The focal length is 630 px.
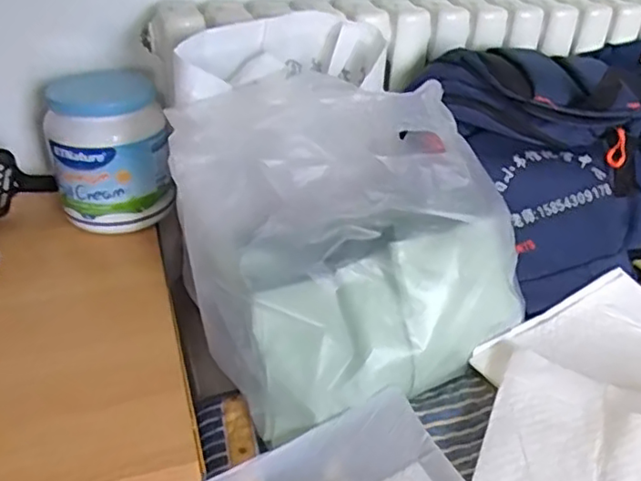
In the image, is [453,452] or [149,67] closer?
[453,452]

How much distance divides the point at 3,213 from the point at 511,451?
0.664m

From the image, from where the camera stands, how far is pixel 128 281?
718mm

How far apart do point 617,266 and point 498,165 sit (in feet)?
0.665

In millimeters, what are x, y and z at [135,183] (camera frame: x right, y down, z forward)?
(-225, -69, 768)

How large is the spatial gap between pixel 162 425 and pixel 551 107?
56.7 centimetres

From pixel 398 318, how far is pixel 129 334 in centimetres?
27.7

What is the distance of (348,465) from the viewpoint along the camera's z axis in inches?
22.94

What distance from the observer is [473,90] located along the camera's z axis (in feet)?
2.571

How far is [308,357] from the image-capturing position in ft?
1.968

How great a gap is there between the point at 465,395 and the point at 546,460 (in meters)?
0.106

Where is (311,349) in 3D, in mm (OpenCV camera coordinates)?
(-8, 104, 600)

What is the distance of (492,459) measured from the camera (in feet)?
1.895

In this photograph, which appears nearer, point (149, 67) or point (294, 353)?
point (294, 353)

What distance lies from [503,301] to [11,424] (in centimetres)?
49.5

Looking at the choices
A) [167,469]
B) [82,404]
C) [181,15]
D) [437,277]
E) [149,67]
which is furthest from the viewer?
[149,67]

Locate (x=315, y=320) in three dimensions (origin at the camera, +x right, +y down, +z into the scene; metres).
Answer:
(-0.005, 0.077, 0.604)

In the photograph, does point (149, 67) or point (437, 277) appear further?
point (149, 67)

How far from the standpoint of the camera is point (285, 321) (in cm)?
59.8

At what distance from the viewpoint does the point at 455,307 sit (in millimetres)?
634

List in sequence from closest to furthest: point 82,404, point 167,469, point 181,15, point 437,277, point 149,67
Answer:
point 167,469, point 82,404, point 437,277, point 181,15, point 149,67

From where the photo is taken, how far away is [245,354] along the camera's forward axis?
1.973 feet

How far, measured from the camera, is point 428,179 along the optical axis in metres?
0.604
